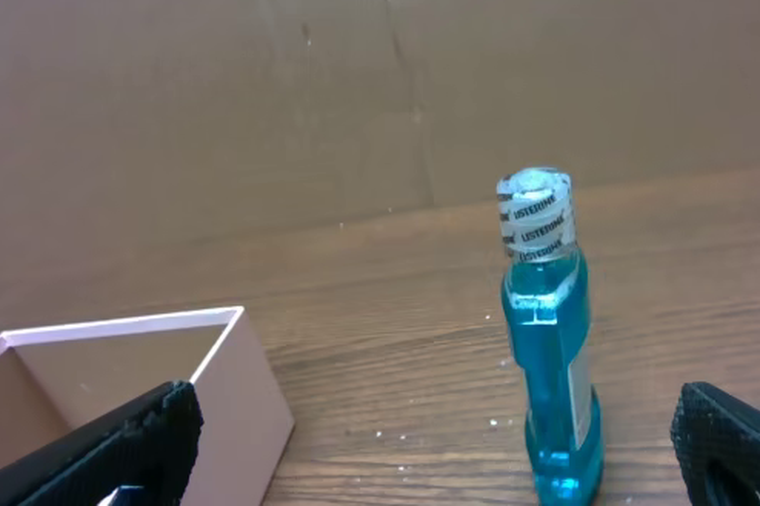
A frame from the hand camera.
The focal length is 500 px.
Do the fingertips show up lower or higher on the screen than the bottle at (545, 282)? lower
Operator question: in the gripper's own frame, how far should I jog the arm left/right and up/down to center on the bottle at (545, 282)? right 1.9 in, then down 1.4 in
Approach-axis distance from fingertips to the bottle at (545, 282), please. 4.3 in
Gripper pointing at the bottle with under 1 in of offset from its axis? no
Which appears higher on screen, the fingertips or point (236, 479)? the fingertips
